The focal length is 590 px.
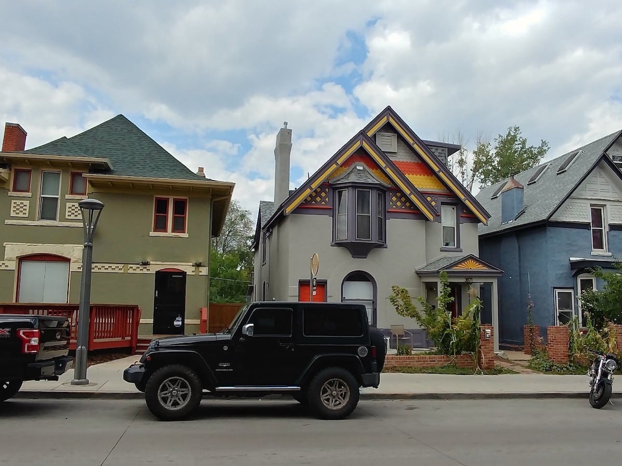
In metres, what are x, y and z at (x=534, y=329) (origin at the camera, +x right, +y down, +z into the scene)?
(7.63, 3.30, 20.04)

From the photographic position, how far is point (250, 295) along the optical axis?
131ft

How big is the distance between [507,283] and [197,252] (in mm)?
12490

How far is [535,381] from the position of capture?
1373 cm

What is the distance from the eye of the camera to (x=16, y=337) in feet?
29.0

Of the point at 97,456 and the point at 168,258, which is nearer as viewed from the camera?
the point at 97,456

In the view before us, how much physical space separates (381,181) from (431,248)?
3.21m

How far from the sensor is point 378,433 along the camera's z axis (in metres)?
8.21

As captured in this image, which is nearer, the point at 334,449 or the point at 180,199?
the point at 334,449

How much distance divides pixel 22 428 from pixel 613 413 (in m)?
9.58

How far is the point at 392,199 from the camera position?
20.8 meters

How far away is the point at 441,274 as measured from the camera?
55.6 feet

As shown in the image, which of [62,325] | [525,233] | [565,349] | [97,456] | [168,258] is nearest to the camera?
[97,456]

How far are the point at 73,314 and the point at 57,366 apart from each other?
6044 millimetres

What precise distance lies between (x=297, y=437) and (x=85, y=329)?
5.79 metres

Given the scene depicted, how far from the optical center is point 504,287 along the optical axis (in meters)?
23.9

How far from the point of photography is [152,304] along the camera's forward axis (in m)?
18.9

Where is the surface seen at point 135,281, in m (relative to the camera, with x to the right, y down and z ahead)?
(-5.57, 1.56, 18.91)

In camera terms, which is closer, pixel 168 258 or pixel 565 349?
pixel 565 349

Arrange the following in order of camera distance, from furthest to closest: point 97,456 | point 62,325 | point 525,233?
point 525,233
point 62,325
point 97,456

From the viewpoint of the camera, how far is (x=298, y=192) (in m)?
19.5

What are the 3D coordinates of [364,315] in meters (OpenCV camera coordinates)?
(0.87, 1.34, 9.61)

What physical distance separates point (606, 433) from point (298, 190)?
501 inches
